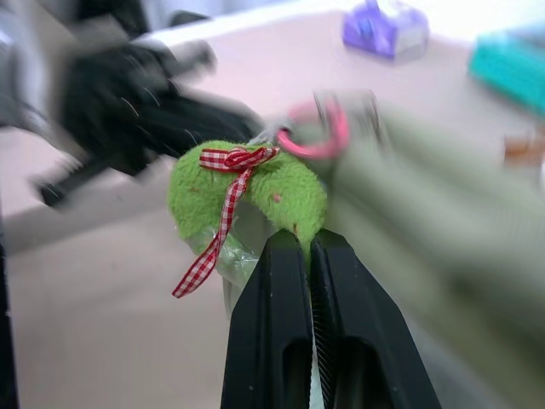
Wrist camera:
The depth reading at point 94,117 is 15.0 centimeters.
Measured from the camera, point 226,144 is 11.3 centimeters away.
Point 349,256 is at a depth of 7.7 centimeters.
